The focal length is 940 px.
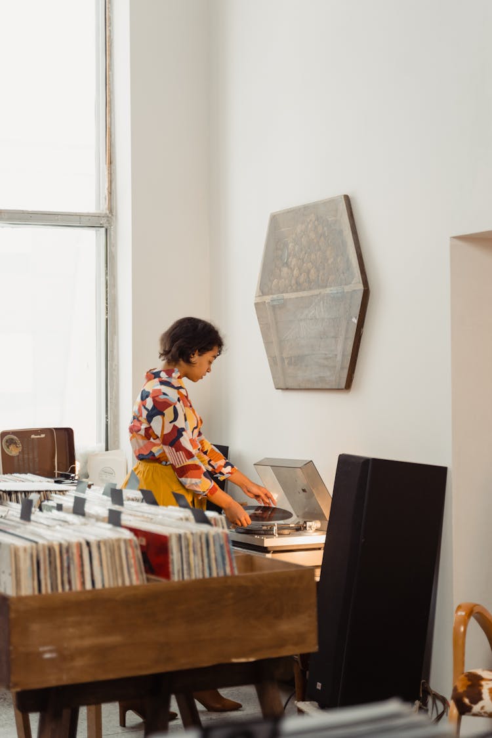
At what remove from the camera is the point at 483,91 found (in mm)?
3520

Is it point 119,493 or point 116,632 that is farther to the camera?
point 119,493

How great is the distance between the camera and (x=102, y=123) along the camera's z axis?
20.1 ft

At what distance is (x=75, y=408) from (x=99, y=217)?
1.24 m

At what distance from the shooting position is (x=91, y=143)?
615 centimetres

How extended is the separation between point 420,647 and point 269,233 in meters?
2.27

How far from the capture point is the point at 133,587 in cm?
196

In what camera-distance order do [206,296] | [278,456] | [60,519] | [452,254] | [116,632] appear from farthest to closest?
[206,296]
[278,456]
[452,254]
[60,519]
[116,632]

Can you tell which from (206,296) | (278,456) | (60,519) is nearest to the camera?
(60,519)

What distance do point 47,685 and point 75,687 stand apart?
0.40 ft

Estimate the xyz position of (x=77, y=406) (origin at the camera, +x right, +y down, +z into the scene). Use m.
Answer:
(-1.09, 0.24, 6.11)

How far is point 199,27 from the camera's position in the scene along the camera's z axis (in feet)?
19.4

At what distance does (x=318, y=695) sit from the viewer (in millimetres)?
3744

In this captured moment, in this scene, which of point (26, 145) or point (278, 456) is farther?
point (26, 145)

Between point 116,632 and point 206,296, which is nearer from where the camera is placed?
point 116,632

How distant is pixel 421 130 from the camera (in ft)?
12.7

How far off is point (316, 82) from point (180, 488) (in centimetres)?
213

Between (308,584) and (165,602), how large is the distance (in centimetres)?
35

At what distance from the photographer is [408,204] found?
396 centimetres

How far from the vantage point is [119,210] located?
6012 mm

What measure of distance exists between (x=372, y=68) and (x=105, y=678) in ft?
10.2

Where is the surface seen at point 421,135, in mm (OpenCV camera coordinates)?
(720, -958, 3869)

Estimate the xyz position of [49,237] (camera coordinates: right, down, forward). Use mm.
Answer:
(-1253, -837, 6016)
